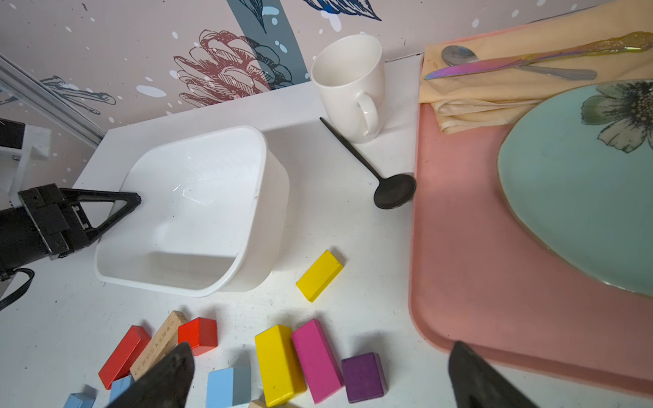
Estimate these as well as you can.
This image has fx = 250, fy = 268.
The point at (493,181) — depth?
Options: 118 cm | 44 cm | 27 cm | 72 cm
27 cm
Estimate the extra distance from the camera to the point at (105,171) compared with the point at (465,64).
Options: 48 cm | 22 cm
22 cm
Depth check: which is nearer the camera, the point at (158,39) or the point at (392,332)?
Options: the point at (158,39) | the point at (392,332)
the point at (392,332)
